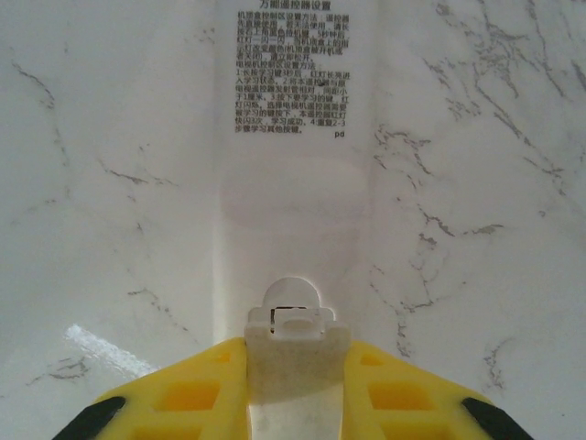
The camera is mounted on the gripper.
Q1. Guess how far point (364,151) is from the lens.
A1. It's about 123mm away.

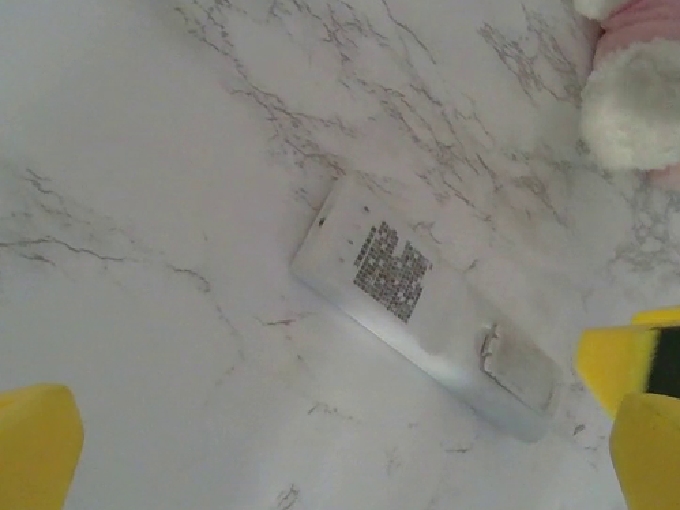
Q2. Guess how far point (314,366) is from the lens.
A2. It's about 225mm away.

